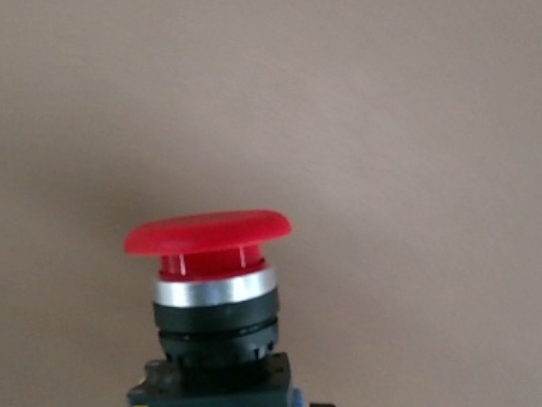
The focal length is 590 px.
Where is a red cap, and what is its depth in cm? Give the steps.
Pixel: (213, 245)
Edges: (131, 254), (267, 240)
Span in pixels = √((267 - 131)² + (254 - 240)²) = 137 px
True span ≈ 3.2 cm
Distance from the camera = focal length × true span / span in pixels = 590 × 3.2 / 137 = 13.8 cm
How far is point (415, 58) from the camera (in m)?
0.315
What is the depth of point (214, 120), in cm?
31.5
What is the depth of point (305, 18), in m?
0.310
